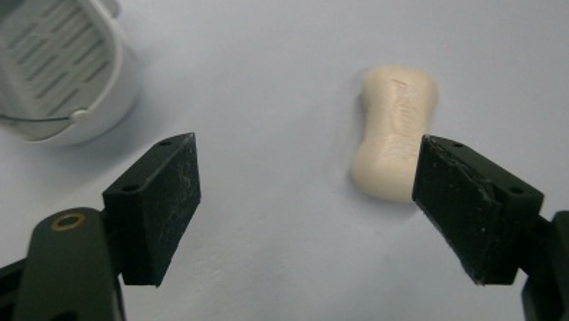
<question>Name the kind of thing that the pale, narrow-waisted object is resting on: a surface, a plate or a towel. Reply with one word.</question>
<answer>Surface</answer>
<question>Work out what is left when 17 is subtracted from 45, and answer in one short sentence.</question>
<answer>Subtracting 17 from 45 leaves 28.</answer>
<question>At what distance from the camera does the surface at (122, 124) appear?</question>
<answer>221 millimetres.</answer>
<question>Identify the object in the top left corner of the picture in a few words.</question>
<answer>A light grey container with slots</answer>
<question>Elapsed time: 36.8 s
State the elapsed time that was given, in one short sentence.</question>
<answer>The elapsed time is 36.8 s.</answer>
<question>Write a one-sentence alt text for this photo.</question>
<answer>A cream-colored bar of soap lies on a pale surface between two black gripper fingers, with part of a slotted grey container at the upper left.</answer>
